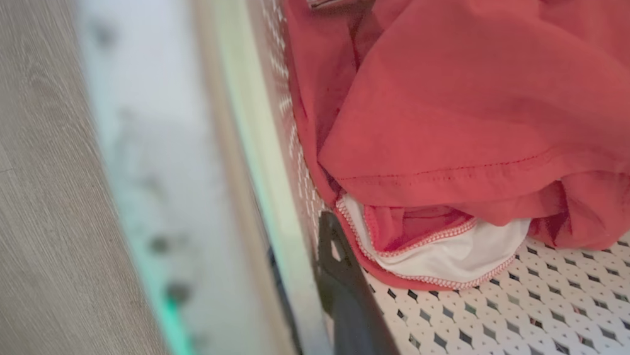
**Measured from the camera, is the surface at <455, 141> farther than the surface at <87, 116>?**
no

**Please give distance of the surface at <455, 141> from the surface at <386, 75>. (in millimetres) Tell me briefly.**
Around 42 mm, point to point.

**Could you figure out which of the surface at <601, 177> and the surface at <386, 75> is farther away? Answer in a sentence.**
The more distant is the surface at <601, 177>.

